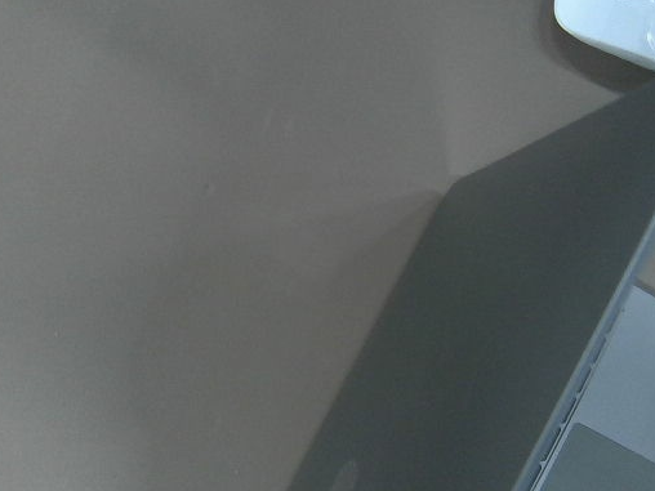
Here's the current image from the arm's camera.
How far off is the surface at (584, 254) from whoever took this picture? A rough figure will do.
6 in
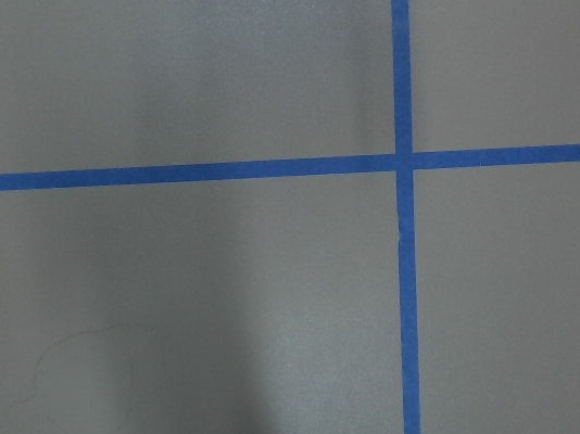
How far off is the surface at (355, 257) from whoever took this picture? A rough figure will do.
12 in
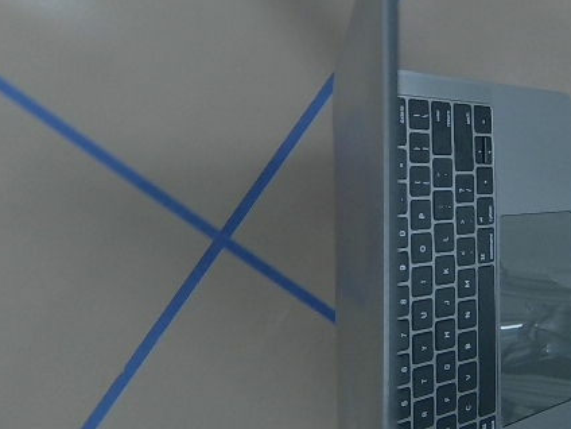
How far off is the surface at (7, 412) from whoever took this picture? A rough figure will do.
20 in
